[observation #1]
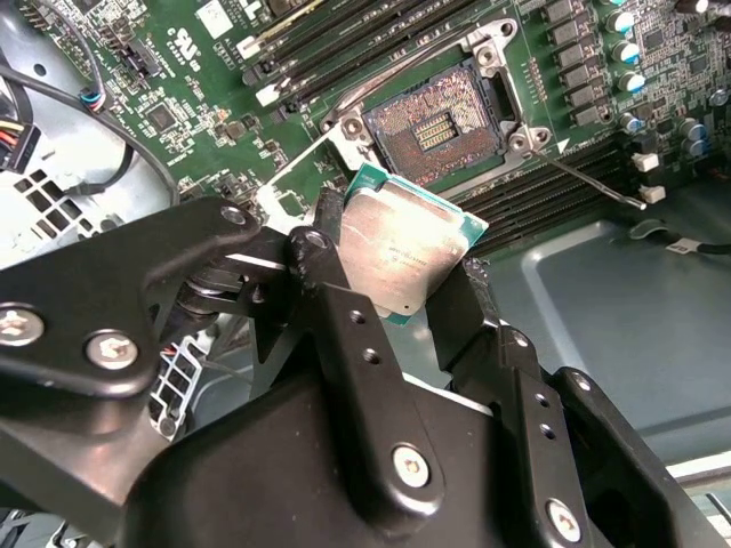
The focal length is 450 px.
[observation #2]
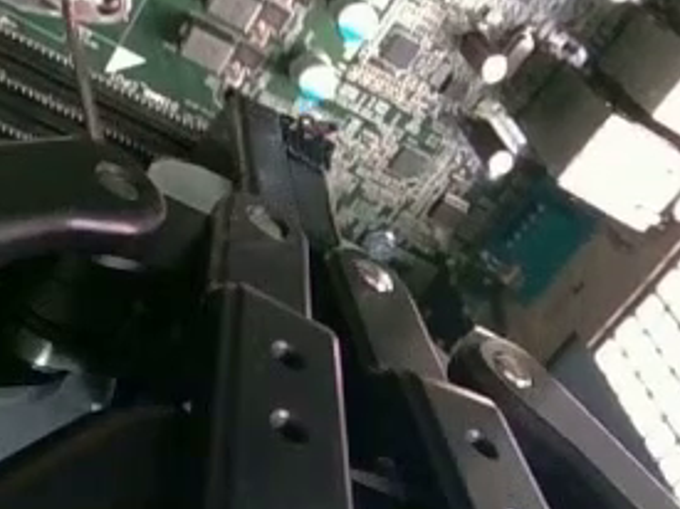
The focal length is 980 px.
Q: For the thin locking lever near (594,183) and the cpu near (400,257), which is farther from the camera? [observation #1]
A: The thin locking lever.
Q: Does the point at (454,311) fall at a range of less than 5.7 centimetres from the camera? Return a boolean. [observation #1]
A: False
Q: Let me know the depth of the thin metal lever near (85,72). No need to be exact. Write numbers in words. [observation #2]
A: Twenty centimetres.
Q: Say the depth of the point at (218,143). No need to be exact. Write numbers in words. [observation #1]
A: Twenty-four centimetres.
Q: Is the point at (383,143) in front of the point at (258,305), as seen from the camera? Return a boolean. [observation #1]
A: False
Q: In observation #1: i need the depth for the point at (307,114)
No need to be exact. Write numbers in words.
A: Twenty-three centimetres.
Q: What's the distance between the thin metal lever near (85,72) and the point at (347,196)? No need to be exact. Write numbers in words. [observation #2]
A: Seven centimetres.
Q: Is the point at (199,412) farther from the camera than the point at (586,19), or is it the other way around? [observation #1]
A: The point at (199,412).
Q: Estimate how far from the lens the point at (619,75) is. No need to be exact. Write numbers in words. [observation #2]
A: Twenty-one centimetres.
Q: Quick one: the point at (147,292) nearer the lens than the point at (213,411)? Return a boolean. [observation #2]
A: False
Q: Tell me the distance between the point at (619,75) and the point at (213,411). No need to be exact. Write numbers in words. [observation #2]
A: Fifteen centimetres.
